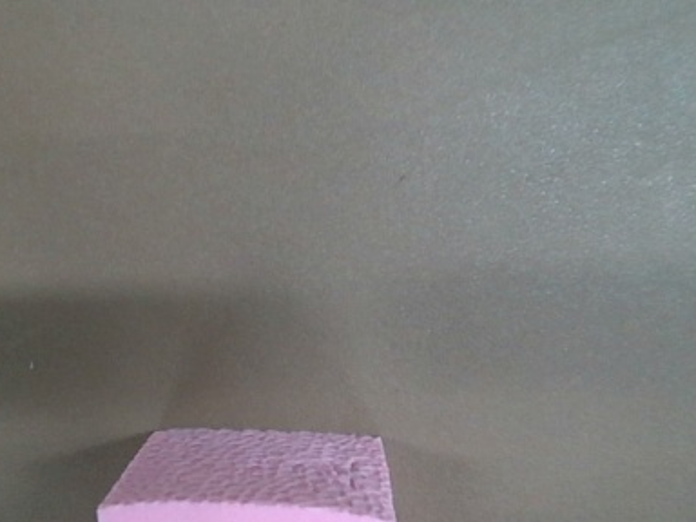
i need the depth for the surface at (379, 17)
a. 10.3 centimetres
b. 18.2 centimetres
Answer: b
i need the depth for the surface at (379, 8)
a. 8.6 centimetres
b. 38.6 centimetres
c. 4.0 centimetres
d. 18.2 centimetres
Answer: d
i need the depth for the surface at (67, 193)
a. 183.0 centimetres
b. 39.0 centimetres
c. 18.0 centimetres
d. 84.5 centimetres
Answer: c
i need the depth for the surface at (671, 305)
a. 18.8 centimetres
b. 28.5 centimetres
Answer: a
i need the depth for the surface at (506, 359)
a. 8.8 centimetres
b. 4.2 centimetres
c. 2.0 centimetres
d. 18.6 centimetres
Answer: d
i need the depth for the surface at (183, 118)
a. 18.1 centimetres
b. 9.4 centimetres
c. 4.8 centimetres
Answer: a
